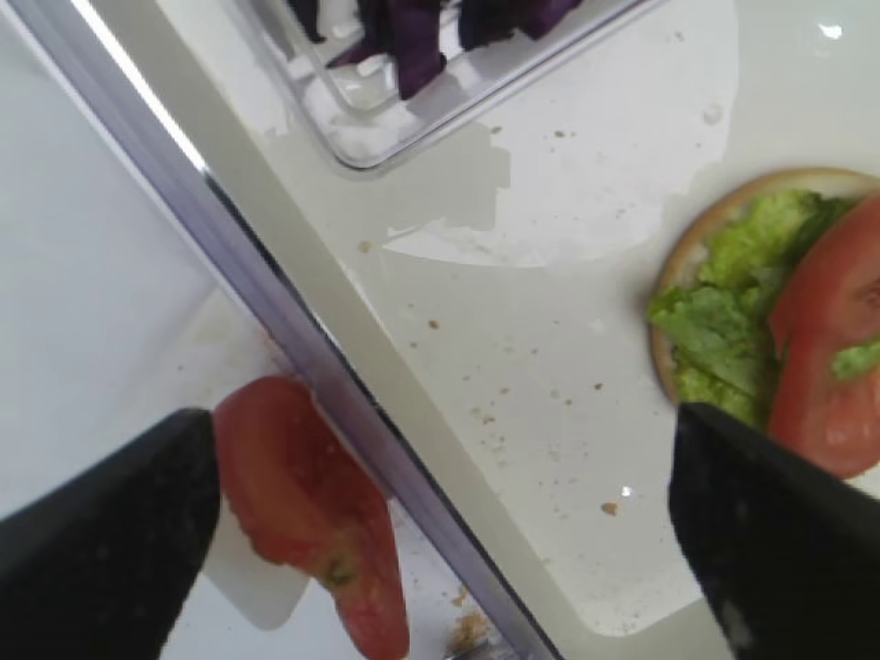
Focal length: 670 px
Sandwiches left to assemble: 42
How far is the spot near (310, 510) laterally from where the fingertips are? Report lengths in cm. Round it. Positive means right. -3
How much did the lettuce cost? The photo can't tell.
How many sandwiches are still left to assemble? There are 42 sandwiches left to assemble.
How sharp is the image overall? It is somewhat soft and blurry, with little fine detail.
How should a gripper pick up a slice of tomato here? It should grip gently, because the slice is soft, wet and easily crushed.
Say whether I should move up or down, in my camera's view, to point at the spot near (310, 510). down
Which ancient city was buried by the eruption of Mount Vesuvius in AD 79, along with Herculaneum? Pompeii was buried by that eruption.
